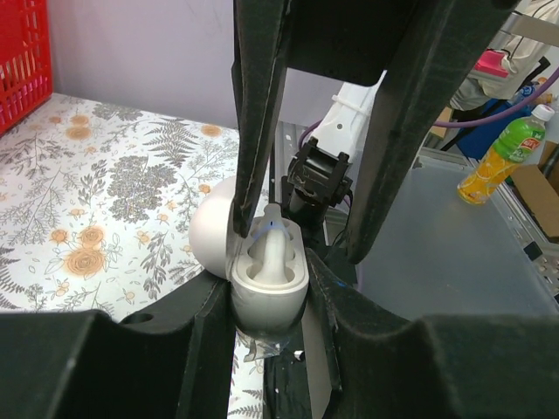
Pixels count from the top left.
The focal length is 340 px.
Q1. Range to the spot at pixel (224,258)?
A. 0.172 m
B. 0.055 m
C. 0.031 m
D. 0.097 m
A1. D

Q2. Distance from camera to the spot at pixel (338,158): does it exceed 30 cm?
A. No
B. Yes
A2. B

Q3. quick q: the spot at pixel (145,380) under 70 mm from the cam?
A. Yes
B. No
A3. A

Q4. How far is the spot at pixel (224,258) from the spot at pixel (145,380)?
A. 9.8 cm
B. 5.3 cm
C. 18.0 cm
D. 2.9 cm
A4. B

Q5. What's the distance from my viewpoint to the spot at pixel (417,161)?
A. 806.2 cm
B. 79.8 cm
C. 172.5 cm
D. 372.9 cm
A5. B

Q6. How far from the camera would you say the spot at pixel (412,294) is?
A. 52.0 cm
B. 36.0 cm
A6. A

